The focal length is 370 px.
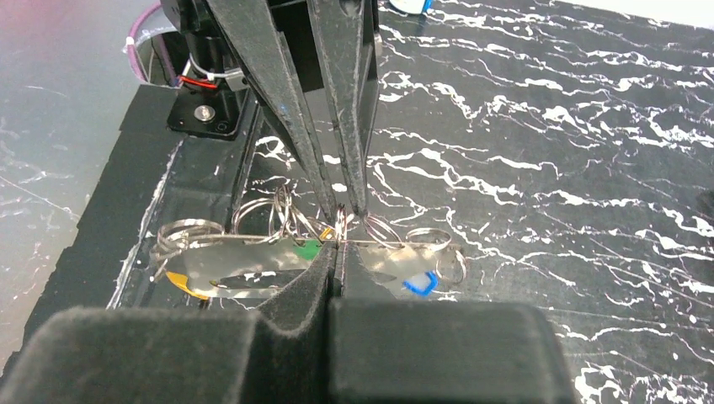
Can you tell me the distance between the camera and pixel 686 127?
48.3cm

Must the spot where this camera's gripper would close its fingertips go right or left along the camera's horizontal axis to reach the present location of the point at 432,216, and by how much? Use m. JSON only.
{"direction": "right", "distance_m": 0.082}

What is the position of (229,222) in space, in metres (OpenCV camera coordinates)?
(-0.116, 0.015, 0.331)

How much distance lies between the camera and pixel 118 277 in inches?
11.50

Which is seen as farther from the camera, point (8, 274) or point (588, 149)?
point (588, 149)

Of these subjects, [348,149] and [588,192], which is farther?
[588,192]

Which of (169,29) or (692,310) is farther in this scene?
(169,29)

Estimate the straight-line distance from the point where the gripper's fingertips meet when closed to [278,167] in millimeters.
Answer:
233

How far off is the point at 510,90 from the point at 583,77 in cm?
12.5

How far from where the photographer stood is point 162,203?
0.330 metres

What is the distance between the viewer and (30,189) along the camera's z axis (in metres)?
0.317

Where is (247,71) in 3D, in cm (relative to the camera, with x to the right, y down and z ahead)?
(-4.0, -4.9, 13.1)

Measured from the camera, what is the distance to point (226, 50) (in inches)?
14.40

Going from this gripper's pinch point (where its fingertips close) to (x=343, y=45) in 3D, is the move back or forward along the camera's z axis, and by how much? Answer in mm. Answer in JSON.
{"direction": "back", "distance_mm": 22}

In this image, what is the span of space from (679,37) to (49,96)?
87.4 centimetres

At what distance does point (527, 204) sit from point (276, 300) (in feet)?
1.183

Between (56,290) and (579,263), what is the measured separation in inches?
18.23

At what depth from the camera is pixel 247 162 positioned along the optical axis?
1.190 feet

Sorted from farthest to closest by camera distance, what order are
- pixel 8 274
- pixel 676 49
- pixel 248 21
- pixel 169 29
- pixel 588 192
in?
pixel 676 49 > pixel 169 29 > pixel 588 192 > pixel 8 274 > pixel 248 21

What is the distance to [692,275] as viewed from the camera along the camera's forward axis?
37.3 centimetres

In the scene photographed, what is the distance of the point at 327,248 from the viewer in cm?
13.2

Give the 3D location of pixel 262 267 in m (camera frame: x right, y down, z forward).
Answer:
(-0.044, 0.028, 0.167)

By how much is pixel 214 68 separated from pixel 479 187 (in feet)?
1.000

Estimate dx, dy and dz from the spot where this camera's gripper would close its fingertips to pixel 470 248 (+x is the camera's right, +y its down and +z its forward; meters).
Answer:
(0.116, 0.024, 0.202)

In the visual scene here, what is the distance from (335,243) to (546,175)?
1.150 feet

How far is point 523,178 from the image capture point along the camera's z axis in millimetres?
402

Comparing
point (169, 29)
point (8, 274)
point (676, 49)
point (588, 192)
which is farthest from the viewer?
point (676, 49)
